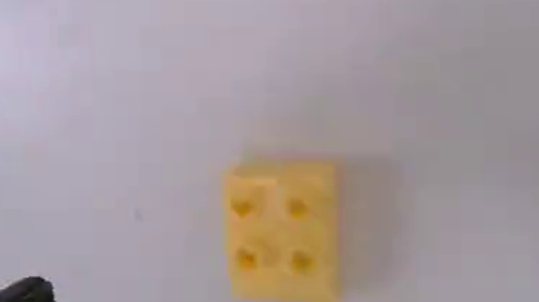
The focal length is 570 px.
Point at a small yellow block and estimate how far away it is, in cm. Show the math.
Pixel: (281, 235)
Endpoints: (225, 232), (339, 232)
Apparent span = 339 − 225 = 114 px
Actual span ≈ 3.4 cm
Depth = focal length × actual span / apparent span = 570 × 3.4 / 114 = 17.0 cm
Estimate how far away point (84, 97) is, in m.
0.190
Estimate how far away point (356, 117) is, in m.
0.176
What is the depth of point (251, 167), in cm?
18.0
